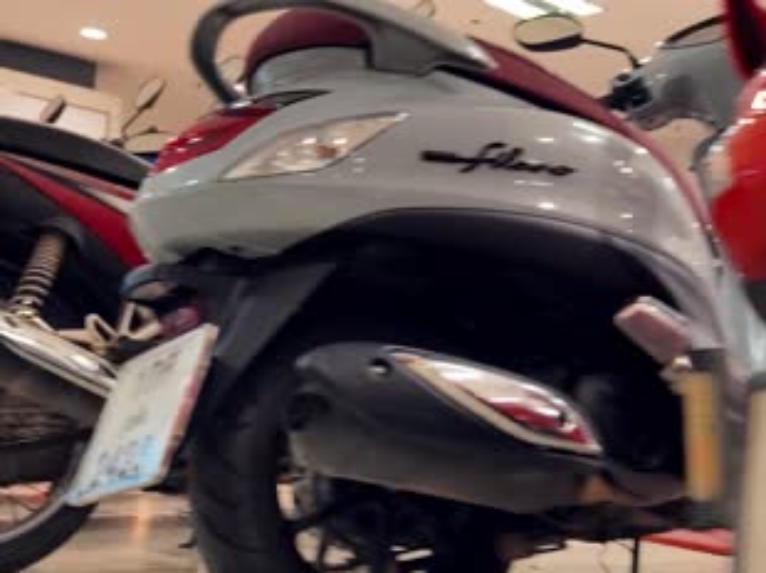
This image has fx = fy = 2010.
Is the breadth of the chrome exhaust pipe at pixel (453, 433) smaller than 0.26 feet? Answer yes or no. no
